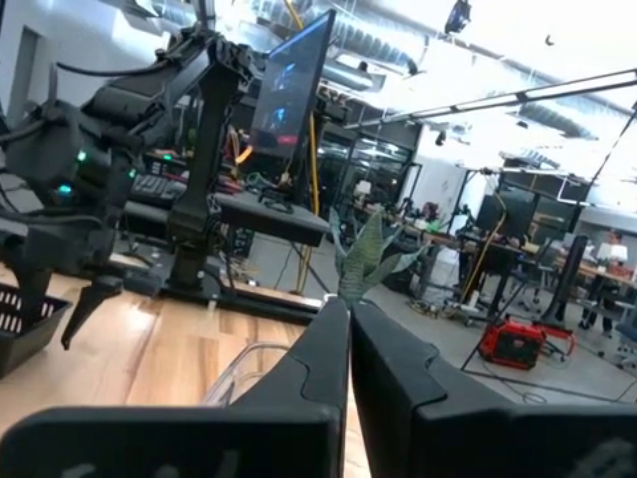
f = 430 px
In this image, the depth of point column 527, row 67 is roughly 4.594 m.
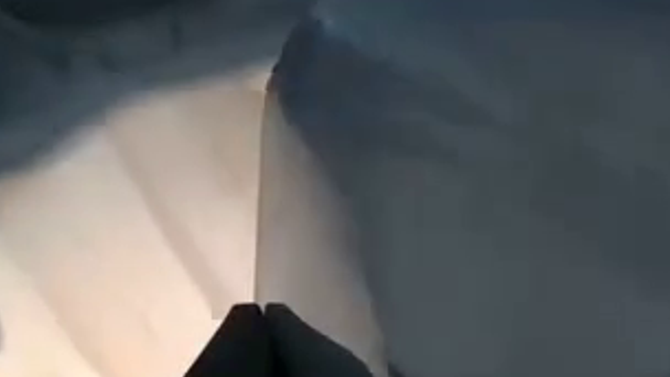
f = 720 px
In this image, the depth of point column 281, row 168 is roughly 0.226 m.
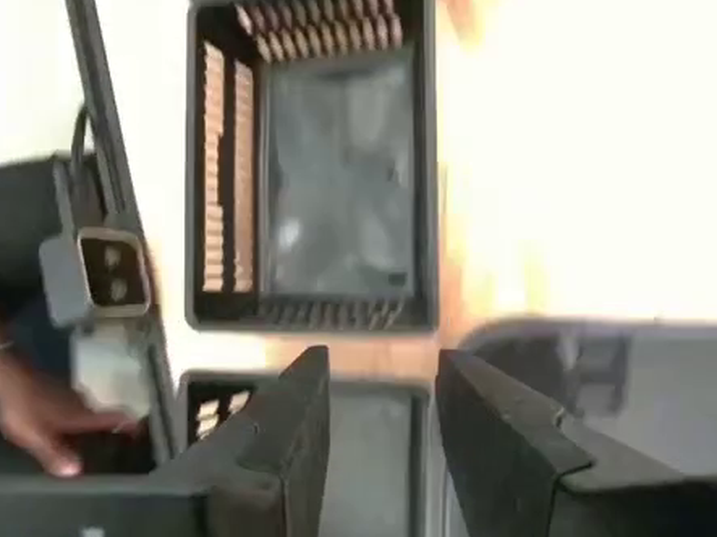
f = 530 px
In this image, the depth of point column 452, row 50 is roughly 0.263 m.
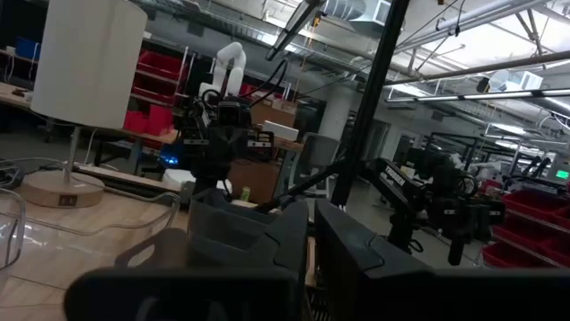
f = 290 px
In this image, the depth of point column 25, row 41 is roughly 3.482 m.
